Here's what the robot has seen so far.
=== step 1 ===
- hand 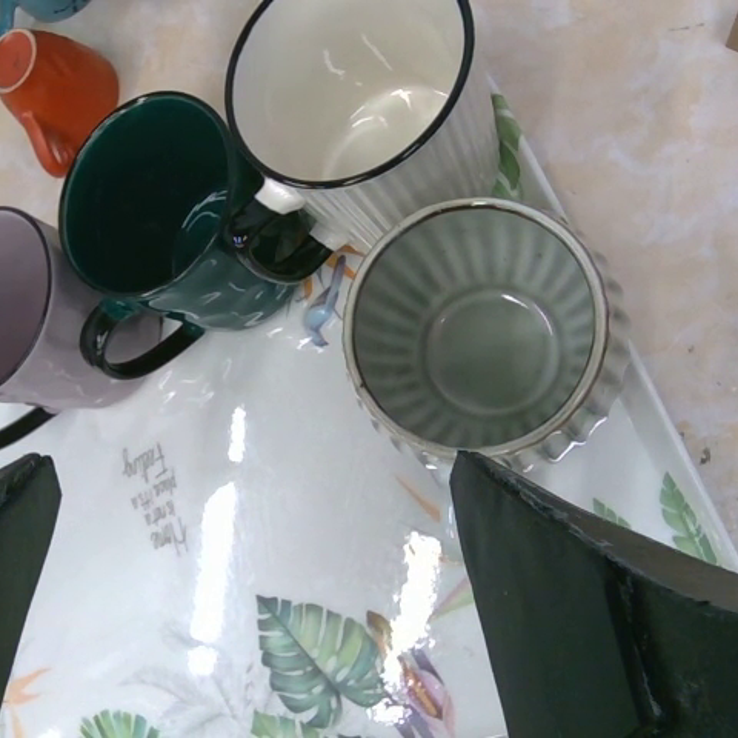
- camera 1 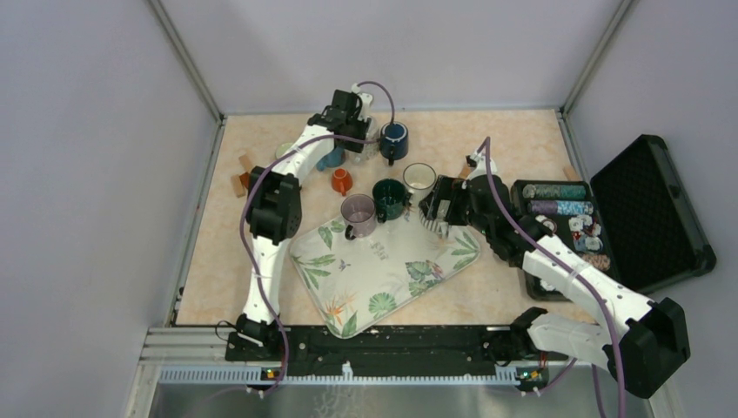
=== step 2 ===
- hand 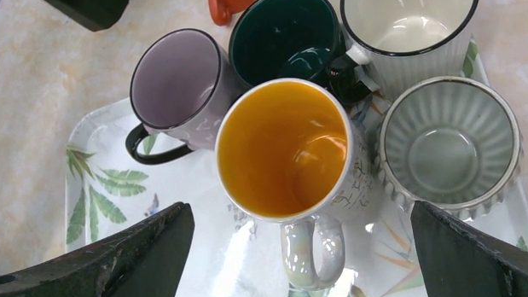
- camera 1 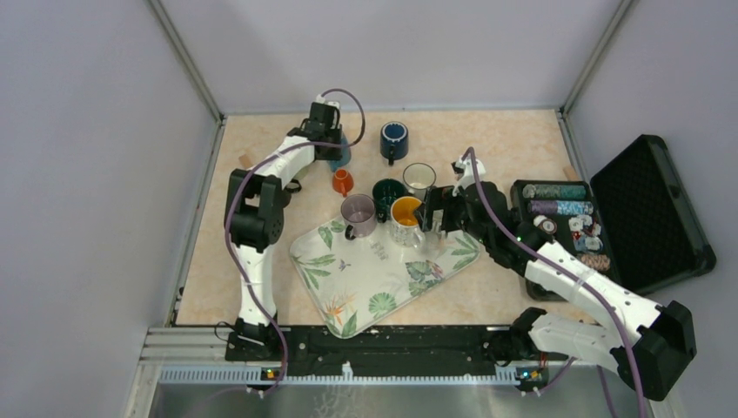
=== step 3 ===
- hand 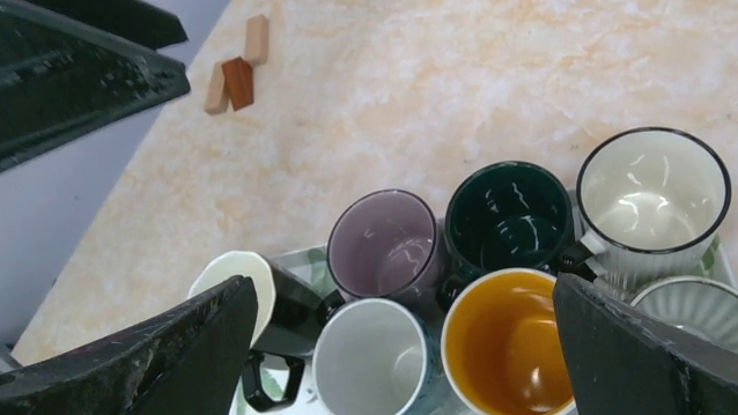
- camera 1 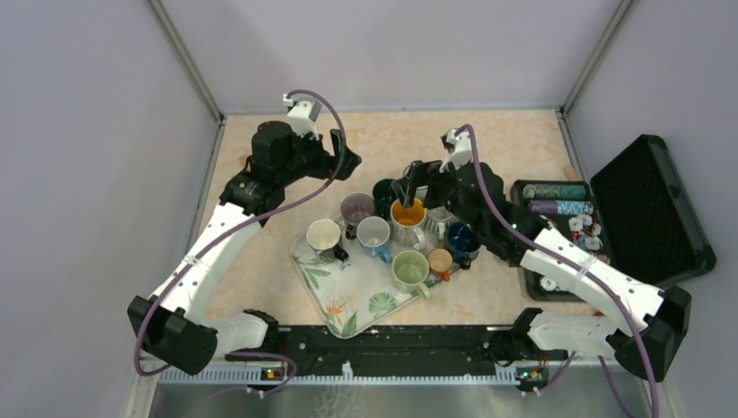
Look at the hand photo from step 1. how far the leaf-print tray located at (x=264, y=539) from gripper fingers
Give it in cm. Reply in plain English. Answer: That's about 18.4 centimetres.
